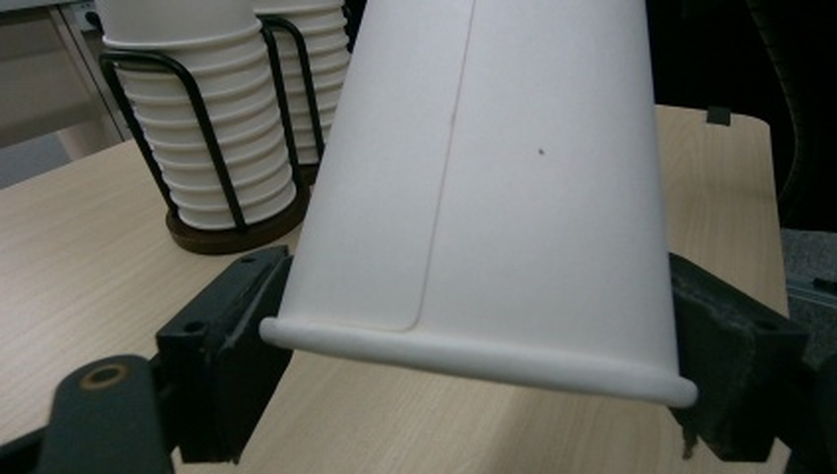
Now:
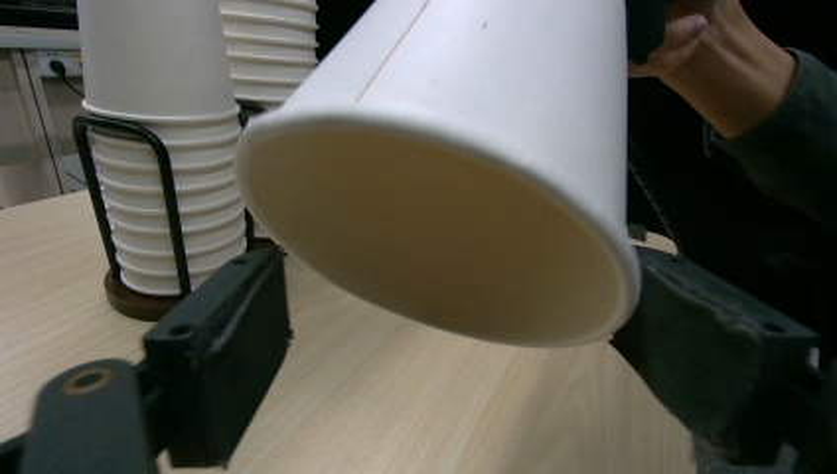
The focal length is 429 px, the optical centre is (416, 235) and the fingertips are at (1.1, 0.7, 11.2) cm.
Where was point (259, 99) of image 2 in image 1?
[281, 11]
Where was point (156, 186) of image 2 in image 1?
[191, 119]
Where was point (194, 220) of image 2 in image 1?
[235, 150]
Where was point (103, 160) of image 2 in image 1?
[137, 98]
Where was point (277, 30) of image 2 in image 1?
out of view
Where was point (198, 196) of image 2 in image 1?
[234, 125]
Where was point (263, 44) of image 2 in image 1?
out of view
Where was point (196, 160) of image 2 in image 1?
[225, 86]
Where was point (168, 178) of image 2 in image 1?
[201, 109]
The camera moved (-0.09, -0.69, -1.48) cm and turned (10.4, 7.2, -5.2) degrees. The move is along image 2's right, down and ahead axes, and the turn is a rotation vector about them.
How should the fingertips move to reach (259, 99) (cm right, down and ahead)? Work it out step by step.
In image 1: (281, 11)
Lens distortion: small, but the parallax is too slight for a reliable depth
Depth ≈ 29.5 cm
Right of the camera = (x − centre x) × depth ÷ focal length = (259 − 416) × 29.5 ÷ 429 = -10.8 cm
Down from the camera = (y − centre y) × depth ÷ focal length = (99 − 235) × 29.5 ÷ 429 = -9.4 cm
From the fingertips = (right, down, depth) − fingertips = (-10.8, -9.4, 29.5) − (1.1, 0.7, 11.2) = (-11.9, -10.1, 18.3) cm
Would the fingertips close on that exact spot? no
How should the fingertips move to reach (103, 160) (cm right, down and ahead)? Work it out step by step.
In image 1: (137, 98)
Lens distortion: small
Without the rotation = (137, 98) rotated by (-10.4, -7.2, 5.2) degrees = (81, 144)
Shift in x = 81 − 103 = -22 px
Pixels from centre = 81 − 416 = -335 px
Depth = (focal length × move right − pixels from centre × move ahead) ÷ shift = (429 × (-0.09) − (-335) × (-1.48)) ÷ (-22) = (-38.61 − 495.8) ÷ (-22) = -534.41 ÷ (-22) = 24.3 cm
Right of the camera ≈ -17.9 cm
Down from the camera ≈ -4.3 cm
From the fingertips = (right, down, depth) − fingertips = (-17.9, -4.3, 24.3) − (1.1, 0.7, 11.2) = (-19.0, -5.0, 13.1) cm
Would the fingertips close on that exact spot? no
